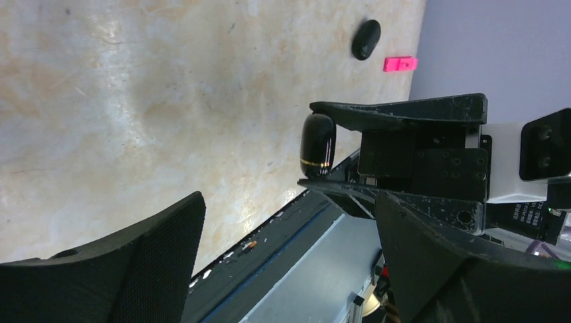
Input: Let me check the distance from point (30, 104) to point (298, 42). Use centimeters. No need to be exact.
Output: 25
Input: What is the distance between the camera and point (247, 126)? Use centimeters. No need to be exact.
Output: 30
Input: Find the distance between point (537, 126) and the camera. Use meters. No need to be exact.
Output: 0.19
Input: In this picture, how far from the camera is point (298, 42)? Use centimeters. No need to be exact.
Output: 33
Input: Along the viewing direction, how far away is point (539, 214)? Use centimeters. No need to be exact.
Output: 22
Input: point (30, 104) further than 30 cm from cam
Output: No
